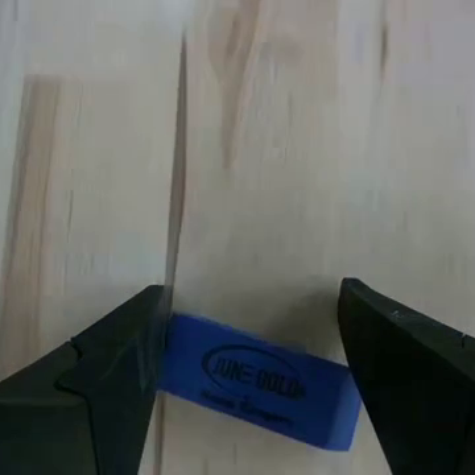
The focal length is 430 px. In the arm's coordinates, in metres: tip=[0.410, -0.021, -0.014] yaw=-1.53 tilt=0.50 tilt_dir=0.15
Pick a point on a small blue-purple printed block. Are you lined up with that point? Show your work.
Small blue-purple printed block: at (257, 379)
Spot straight below the gripper: (260, 307)
Gap right in the image ≈ -0.001 m
Gap up in the image ≈ -0.016 m
Image right, in the arm's axes = (cos(yaw), sin(yaw)) = (cos(-1.53), sin(-1.53)) = (0.041, -0.999)
Image up, in the arm's axes = (-sin(yaw), cos(yaw)) = (0.999, 0.041)
Move = gap right * image right + gap up * image up = -0.001 * (0.041, -0.999) + (-0.016) * (0.999, 0.041) = (-0.016, 0.000) m
Target = tip + move = (0.410, -0.021) + (-0.016, 0.000) = (0.394, -0.021) m
Length of the move = sqrt((-0.016)^2 + 0.000^2) = 0.016 m
Lined up (within 0.02 m)? 0.016 < 0.02, so yes
